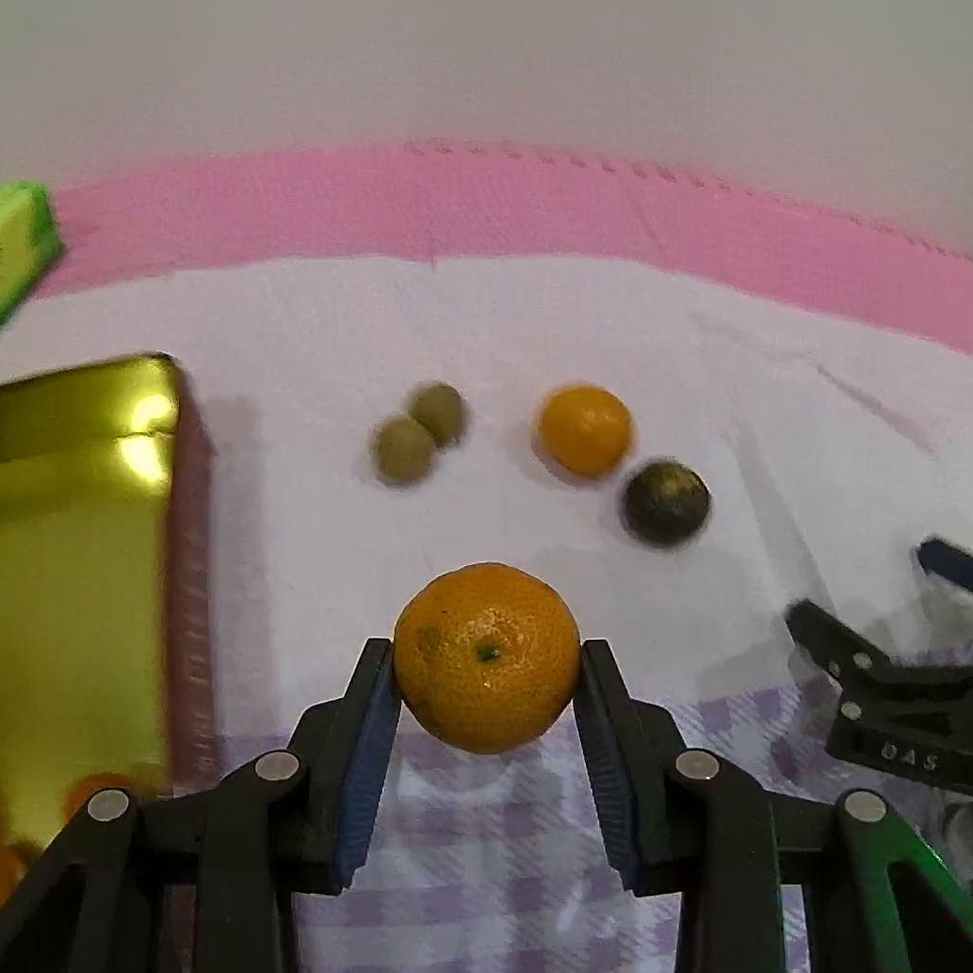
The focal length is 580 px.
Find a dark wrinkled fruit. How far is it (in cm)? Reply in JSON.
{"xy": [667, 504], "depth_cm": 21.1}
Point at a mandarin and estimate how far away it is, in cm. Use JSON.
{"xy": [485, 656], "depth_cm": 10.3}
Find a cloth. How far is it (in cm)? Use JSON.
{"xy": [681, 358], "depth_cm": 27.7}
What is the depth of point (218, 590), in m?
0.192
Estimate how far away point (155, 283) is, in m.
0.271
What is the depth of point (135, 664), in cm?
17.2
